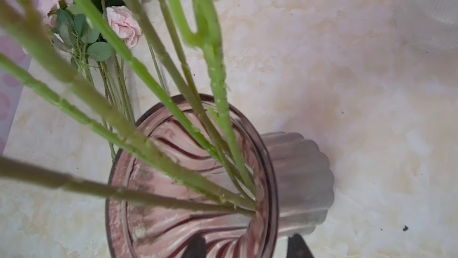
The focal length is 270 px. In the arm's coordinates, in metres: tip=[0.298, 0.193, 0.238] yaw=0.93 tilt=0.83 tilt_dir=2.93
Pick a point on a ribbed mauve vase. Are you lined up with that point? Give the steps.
Ribbed mauve vase: at (148, 233)
Spot straight below the gripper: (260, 239)
Gap right in the picture ≈ -0.068 m
Gap up in the picture ≈ -0.004 m
Picture right, in the arm's axes = (cos(yaw), sin(yaw)) = (cos(0.93), sin(0.93)) = (0.598, 0.802)
Picture up, in the arm's axes = (-sin(yaw), cos(yaw)) = (-0.802, 0.598)
Move = gap right × picture right + gap up × picture up = -0.068 × (0.598, 0.802) + (-0.004) × (-0.802, 0.598) = (-0.037, -0.057) m
New position = tip + move = (0.298, 0.193) + (-0.037, -0.057) = (0.261, 0.136) m
Length of the move = √((-0.037)² + (-0.057)²) = 0.068 m
Lined up (within 0.02 m)? 0.068 ≥ 0.02, so no
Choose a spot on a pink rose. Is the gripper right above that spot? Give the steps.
Pink rose: at (124, 25)
Spot straight below the gripper: (260, 239)
Gap right in the picture ≈ -0.300 m
Gap up in the picture ≈ 0.249 m
Picture right, in the arm's axes = (cos(yaw), sin(yaw)) = (cos(0.93), sin(0.93)) = (0.598, 0.802)
Picture up, in the arm's axes = (-sin(yaw), cos(yaw)) = (-0.802, 0.598)
Move = gap right × picture right + gap up × picture up = -0.300 × (0.598, 0.802) + 0.249 × (-0.802, 0.598) = (-0.379, -0.092) m
New position = tip + move = (0.298, 0.193) + (-0.379, -0.092) = (-0.081, 0.101) m
Length of the move = √((-0.379)² + (-0.092)²) = 0.390 m
Lined up (within 0.02 m)? 0.390 ≥ 0.02, so no
